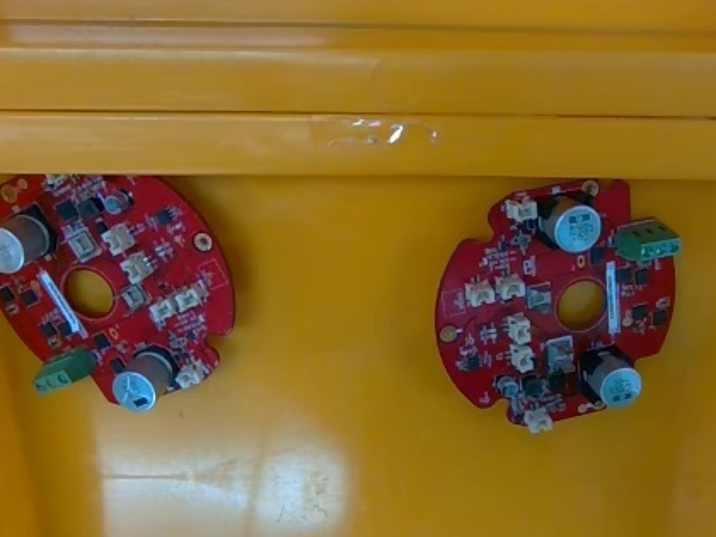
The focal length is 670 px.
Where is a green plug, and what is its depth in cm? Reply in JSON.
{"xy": [648, 241], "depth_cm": 22.4}
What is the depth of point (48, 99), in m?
0.158
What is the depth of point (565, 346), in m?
0.244
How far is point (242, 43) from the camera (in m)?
0.215
